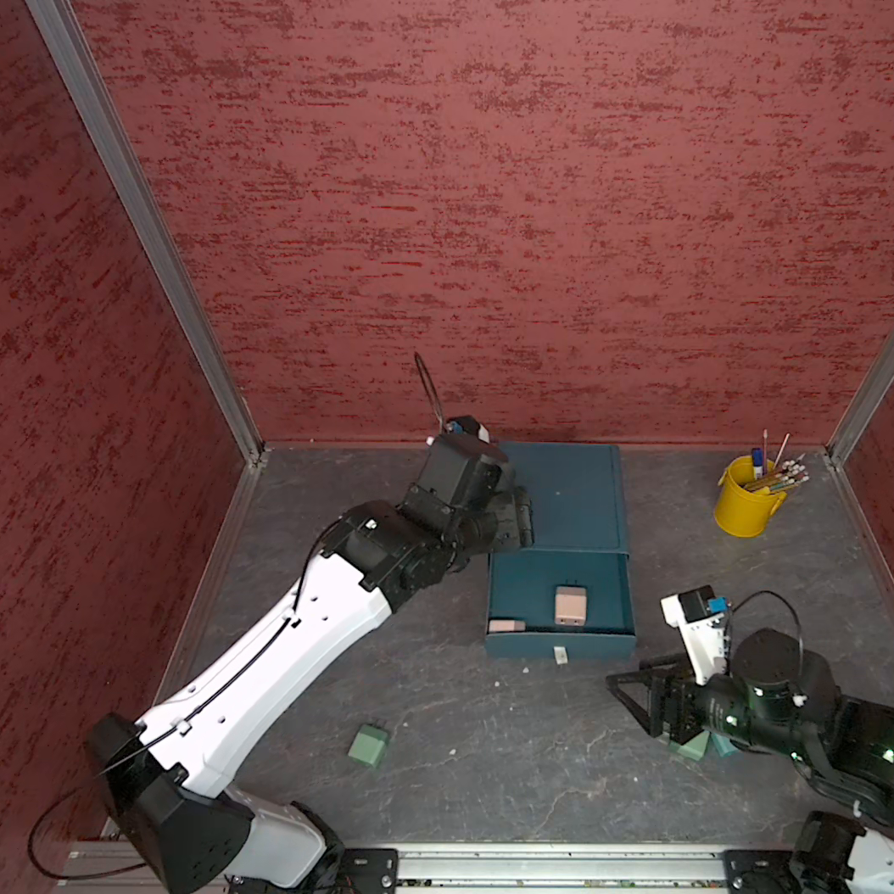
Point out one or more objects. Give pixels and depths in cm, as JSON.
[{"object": "green plug", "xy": [370, 745], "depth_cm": 84.2}, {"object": "pens in cup", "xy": [779, 472], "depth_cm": 97.2}, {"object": "yellow pen cup", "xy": [742, 511], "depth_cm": 105.9}]
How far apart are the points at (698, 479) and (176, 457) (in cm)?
92.9
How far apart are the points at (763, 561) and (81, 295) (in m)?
1.087
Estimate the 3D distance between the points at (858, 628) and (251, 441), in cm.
116.3
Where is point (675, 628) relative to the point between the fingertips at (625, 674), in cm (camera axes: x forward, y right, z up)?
-6.8, 3.9, 6.5
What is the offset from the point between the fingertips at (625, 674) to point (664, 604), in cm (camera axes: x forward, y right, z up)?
-5.6, 3.1, 8.8
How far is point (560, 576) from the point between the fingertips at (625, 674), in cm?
17.8
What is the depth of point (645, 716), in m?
0.630
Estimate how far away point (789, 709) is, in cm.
51.2
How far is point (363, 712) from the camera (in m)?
0.896
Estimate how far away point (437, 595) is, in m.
1.019
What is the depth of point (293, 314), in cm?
103.6
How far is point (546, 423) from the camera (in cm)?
123.5
